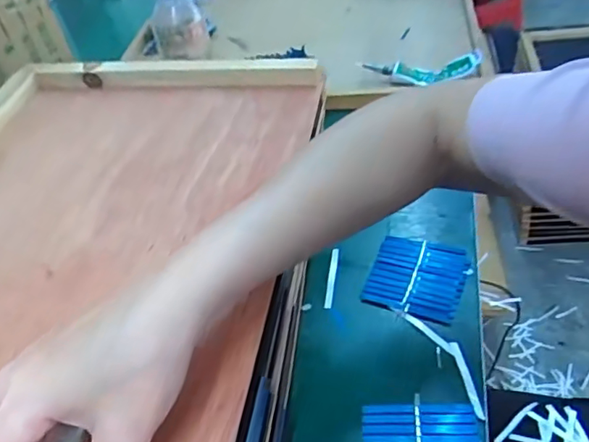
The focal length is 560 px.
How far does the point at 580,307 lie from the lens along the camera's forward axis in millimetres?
1278

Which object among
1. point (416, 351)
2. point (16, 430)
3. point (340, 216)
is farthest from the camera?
point (416, 351)

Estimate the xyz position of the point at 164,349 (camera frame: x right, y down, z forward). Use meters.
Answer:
(-0.056, 0.055, 0.243)

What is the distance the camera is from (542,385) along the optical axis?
1171 millimetres

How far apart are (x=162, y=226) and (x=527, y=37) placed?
1275 mm

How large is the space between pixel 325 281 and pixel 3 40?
47.9cm

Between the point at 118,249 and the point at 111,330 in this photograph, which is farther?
the point at 118,249

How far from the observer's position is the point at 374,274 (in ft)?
1.562

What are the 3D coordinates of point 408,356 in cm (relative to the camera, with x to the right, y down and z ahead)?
(8.6, 10.3, 42.8)

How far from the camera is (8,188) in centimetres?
45.0

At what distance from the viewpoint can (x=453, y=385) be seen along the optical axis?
40.5 centimetres

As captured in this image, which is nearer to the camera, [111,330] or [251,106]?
[111,330]

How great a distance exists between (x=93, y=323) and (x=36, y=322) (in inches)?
4.62

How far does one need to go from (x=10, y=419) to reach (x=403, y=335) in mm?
288

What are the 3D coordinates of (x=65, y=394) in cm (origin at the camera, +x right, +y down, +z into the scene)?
(-9.4, 7.1, 23.1)

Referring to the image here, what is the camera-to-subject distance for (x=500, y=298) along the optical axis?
3.189 feet

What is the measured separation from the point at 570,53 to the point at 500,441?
1.201m

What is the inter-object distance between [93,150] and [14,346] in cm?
19.2

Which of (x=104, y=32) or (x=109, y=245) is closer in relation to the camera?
(x=109, y=245)

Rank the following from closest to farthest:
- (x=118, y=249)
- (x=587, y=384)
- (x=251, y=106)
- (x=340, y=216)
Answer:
(x=340, y=216), (x=118, y=249), (x=251, y=106), (x=587, y=384)

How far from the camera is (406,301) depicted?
0.451 meters

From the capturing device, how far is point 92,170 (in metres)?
0.450

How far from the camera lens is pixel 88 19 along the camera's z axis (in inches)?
49.37
